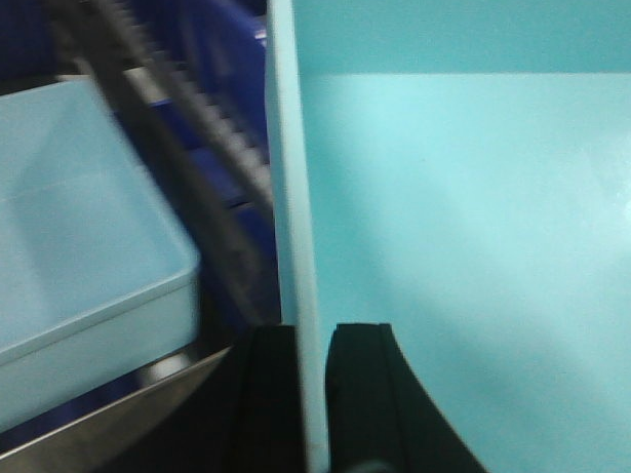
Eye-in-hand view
Q1. What's the distance from my viewpoint to the spot at (284, 205)? Answer in inches. Format: JSON
A1. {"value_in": 4.5}

Q2. Does the bin near (474, 246) lie beyond 18 inches of the camera? Format: JSON
A2. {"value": false}

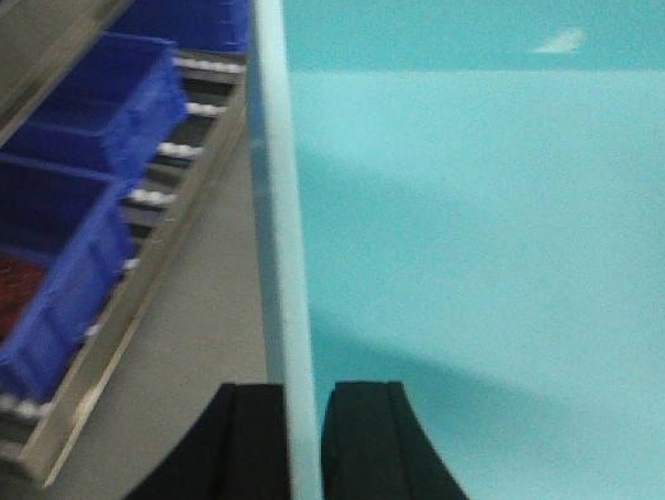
Q3. What's the distance from my viewpoint to the spot at (552, 82)? Answer in inches. Format: JSON
A3. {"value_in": 9.4}

Q4. Does the pale teal panel near (283, 221) lie beyond 3.3 inches of the camera? Format: JSON
A4. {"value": true}

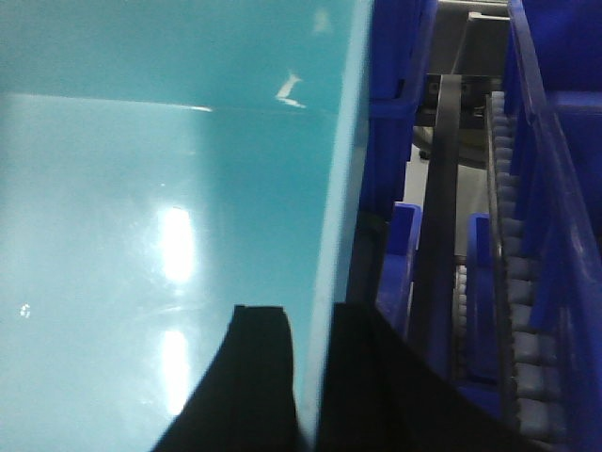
Q5. What's the distance from my viewpoint to the spot at (416, 85)? Answer in inches. Format: JSON
A5. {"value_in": 19.5}

Q6. Does the spot at (132, 99) lie beyond 4 inches of the camera? Format: JSON
A6. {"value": true}

